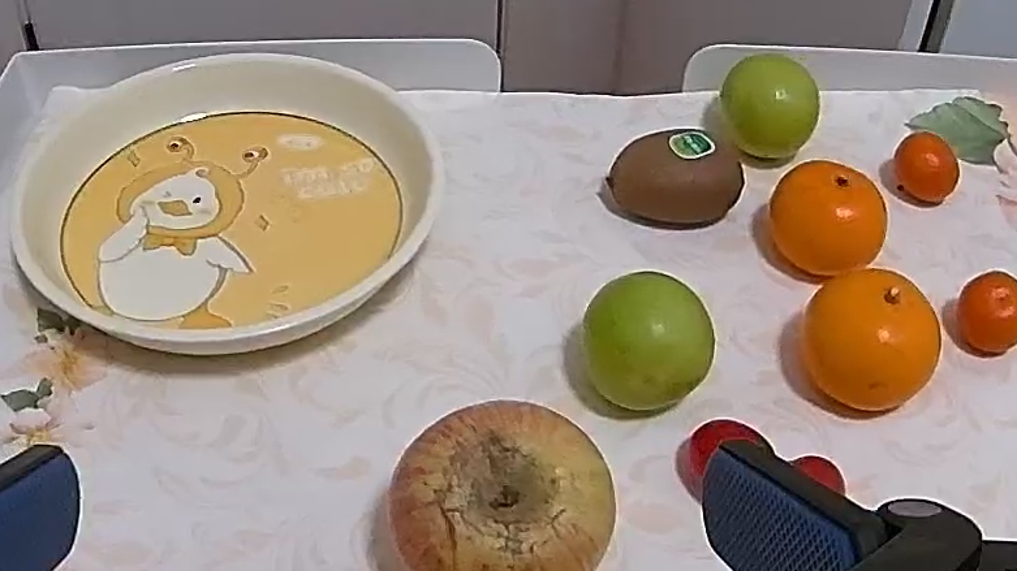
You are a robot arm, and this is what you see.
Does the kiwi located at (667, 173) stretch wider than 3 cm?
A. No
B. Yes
B

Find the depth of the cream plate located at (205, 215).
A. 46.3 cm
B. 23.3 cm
A

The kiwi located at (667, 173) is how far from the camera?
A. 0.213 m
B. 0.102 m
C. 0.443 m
C

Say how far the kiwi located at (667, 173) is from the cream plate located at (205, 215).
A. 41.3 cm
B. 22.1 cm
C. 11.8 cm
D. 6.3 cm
B

